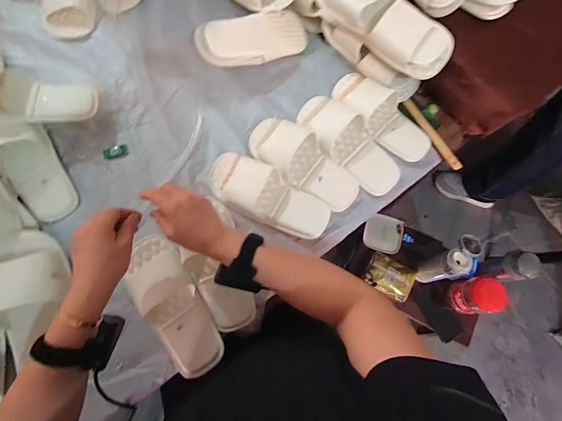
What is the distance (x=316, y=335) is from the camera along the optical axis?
661 millimetres

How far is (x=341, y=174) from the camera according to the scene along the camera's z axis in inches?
23.58

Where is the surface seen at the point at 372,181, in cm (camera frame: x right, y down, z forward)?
(17.7, -5.6, 60.9)

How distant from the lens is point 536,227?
4.280ft

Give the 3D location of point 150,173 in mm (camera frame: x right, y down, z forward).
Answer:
(-249, -71, 602)

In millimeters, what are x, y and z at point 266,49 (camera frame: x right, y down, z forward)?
(-31, -341, 666)

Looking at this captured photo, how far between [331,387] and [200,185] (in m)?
0.467

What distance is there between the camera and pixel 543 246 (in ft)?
4.254

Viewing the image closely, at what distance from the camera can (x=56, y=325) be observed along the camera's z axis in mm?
359

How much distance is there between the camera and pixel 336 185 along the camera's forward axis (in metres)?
0.595

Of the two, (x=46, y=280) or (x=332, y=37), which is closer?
(x=46, y=280)

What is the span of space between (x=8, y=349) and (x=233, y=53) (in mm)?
640

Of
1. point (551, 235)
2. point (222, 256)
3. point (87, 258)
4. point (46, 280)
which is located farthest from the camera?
point (551, 235)

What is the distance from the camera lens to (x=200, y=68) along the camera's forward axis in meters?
0.669

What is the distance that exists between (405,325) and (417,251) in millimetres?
663

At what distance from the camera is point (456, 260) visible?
76.8 cm

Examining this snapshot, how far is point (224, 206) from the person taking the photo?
0.580 m

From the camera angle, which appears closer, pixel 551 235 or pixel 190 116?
pixel 190 116

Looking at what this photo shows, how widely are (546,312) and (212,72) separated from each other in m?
1.427

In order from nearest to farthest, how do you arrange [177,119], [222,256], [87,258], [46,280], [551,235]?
[87,258]
[222,256]
[46,280]
[177,119]
[551,235]

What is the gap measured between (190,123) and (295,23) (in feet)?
1.037

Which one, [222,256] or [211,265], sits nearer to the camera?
[222,256]

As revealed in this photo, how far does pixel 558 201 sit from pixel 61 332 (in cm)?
164.1
